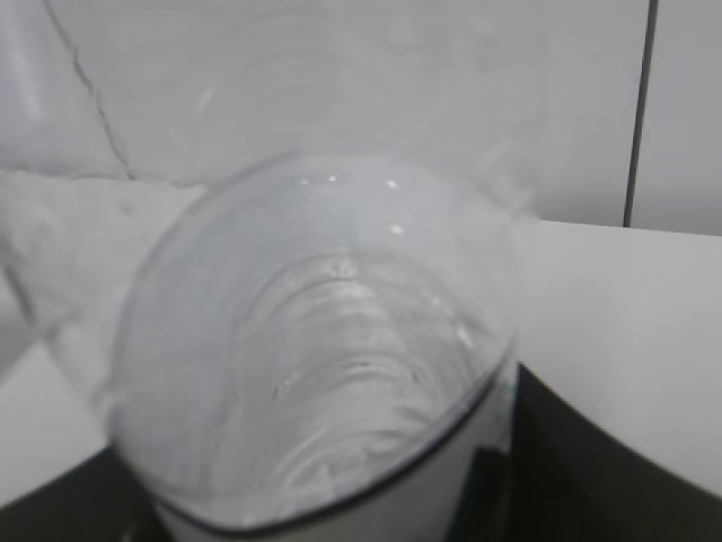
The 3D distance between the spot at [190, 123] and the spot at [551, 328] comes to 32 cm.
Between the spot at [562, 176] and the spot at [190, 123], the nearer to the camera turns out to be the spot at [562, 176].
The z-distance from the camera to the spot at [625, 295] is 29 cm.
